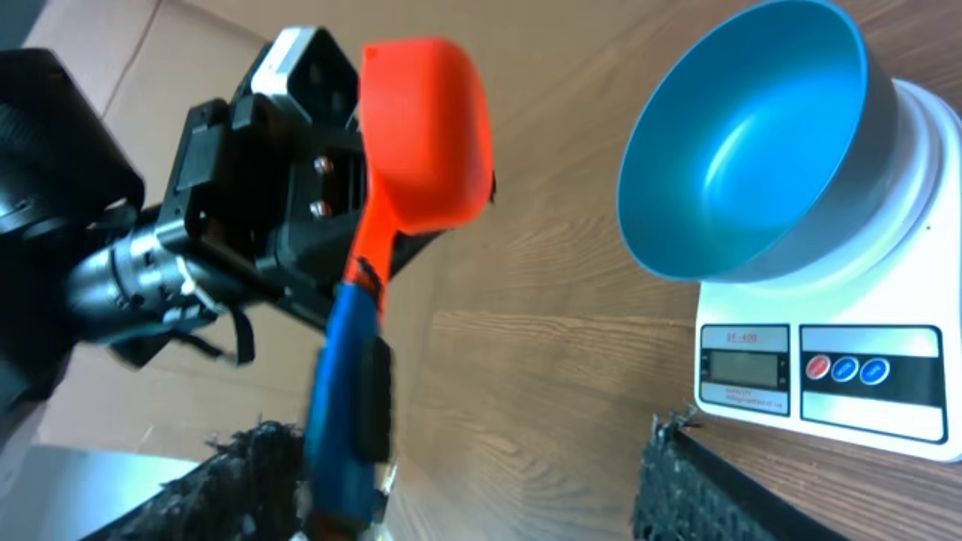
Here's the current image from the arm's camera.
With the camera held level facing south, which way from centre lies the display at (740, 367), east or west?
west
Which way do you tap the display at (740, 367), left or right in this view, to close the gap between it and the orange scoop at (426, 125)?
left
To set a cup down as far from the scale at (830, 343) as possible, which side of the image should it go on, right or left?
left
Considering only the orange scoop at (426, 125) and the display at (740, 367), is the display at (740, 367) in the foreground or the background?
the background
Suppose you stand behind the camera facing the same way. Which shoulder, right or left, is the scale at (830, 343) farther from?
left
